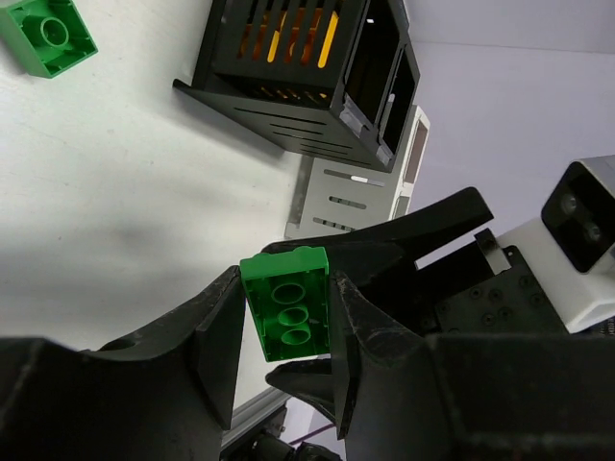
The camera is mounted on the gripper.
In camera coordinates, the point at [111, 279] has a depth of 277 millimetres.
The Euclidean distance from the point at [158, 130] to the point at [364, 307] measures 235 millimetres.
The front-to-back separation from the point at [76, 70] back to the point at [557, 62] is 477 millimetres.
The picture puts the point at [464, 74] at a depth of 756 millimetres.
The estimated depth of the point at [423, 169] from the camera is 780 millimetres.
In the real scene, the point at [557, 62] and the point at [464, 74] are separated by 159 millimetres, point to point.
